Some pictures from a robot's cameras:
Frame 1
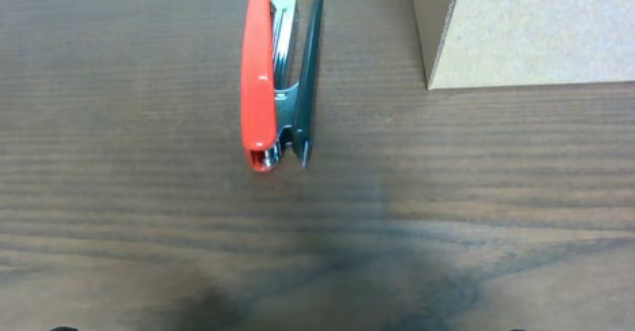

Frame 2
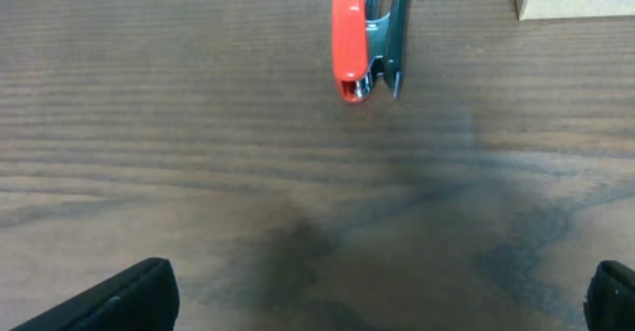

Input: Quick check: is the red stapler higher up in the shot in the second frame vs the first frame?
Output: Yes
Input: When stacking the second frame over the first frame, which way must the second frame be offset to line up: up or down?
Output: Down
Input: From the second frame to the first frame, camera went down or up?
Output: Up
